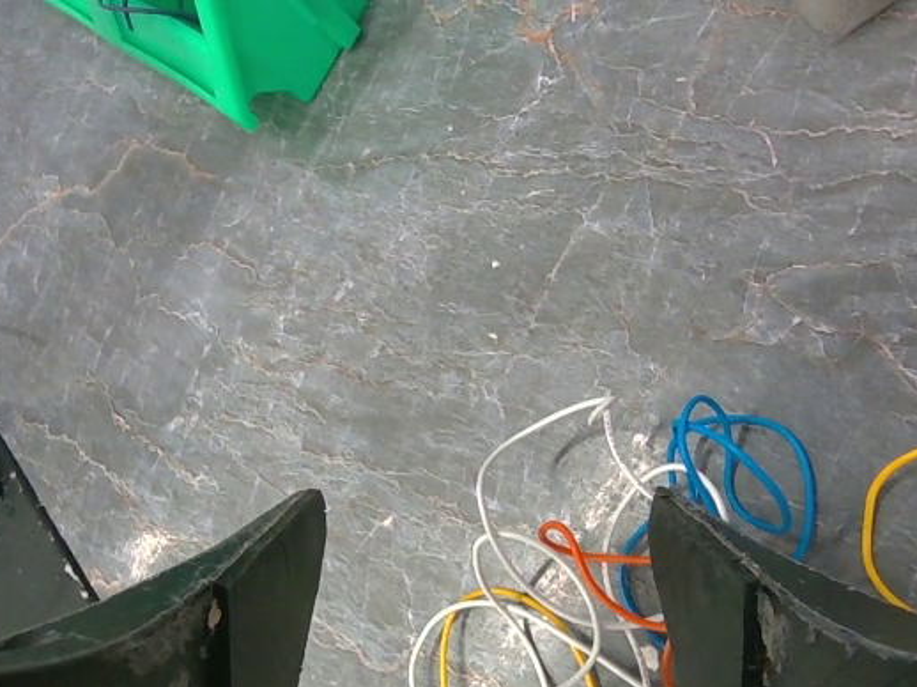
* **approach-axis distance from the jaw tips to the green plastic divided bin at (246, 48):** 8 inches
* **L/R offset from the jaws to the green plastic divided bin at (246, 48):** 4 inches to the left
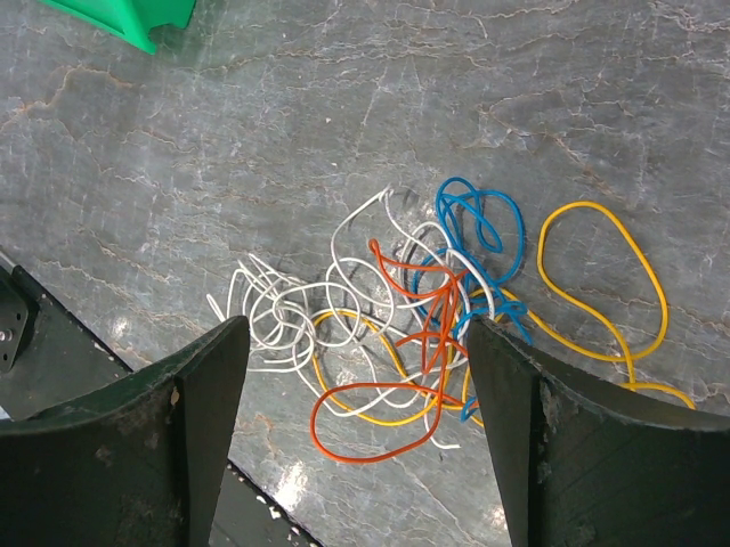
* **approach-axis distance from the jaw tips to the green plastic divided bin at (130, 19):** 8 inches
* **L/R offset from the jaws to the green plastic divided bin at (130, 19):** 5 inches to the left
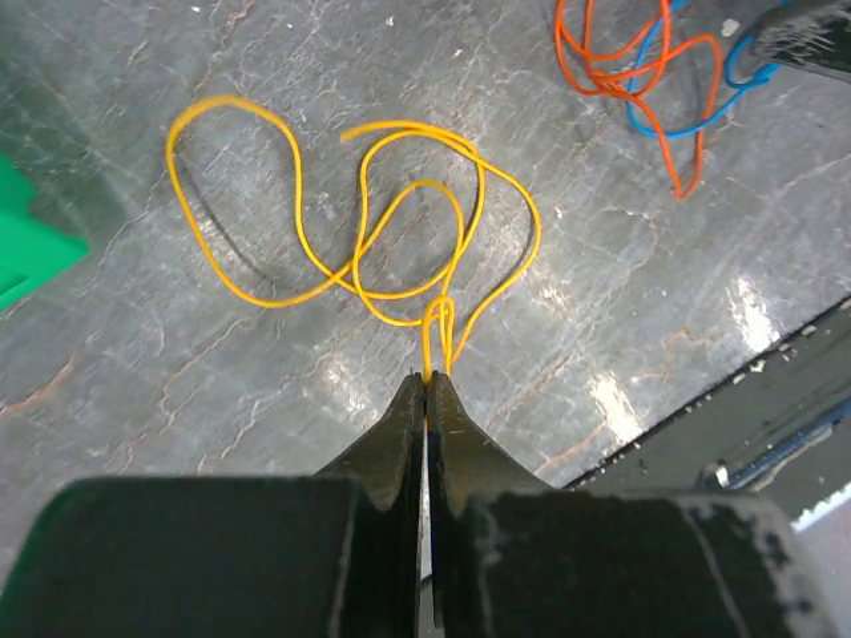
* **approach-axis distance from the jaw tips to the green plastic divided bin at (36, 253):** 1 inch
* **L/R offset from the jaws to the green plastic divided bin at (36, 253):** 4 inches to the left
